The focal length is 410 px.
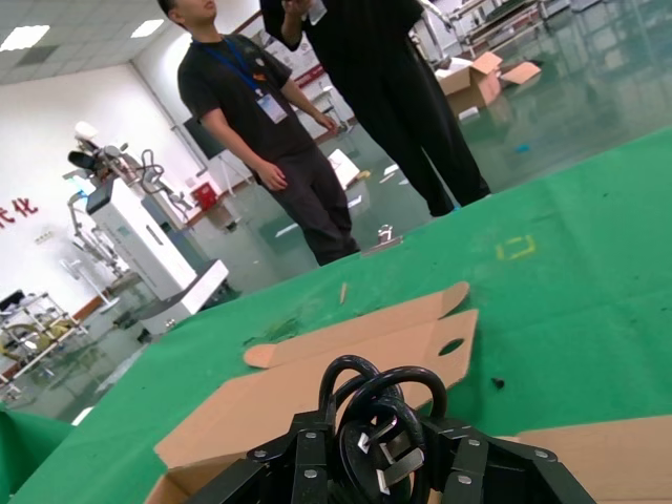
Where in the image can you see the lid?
(314, 382)

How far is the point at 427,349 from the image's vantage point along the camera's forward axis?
36.1 cm

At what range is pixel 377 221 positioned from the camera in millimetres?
2826

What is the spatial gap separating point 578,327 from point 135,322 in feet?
14.396

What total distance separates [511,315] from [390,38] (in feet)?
4.450

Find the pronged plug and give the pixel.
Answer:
[391, 455]

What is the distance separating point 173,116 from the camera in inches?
275.30

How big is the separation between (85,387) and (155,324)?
3.225 ft

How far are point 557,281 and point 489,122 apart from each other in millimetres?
3427

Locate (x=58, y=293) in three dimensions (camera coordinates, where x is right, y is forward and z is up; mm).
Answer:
(-3671, 5342, -510)

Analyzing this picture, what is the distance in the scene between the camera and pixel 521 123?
9.950ft

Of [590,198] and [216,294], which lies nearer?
[590,198]

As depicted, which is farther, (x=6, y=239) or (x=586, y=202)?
(x=6, y=239)

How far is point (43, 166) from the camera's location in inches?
222.35

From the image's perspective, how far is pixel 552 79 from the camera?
350.8cm

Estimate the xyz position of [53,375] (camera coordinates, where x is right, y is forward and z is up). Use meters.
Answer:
(-2.901, 4.138, -1.229)

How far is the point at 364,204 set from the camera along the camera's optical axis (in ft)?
10.830

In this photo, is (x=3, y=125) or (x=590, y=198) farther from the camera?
(x=3, y=125)

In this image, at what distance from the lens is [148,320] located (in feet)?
9.585
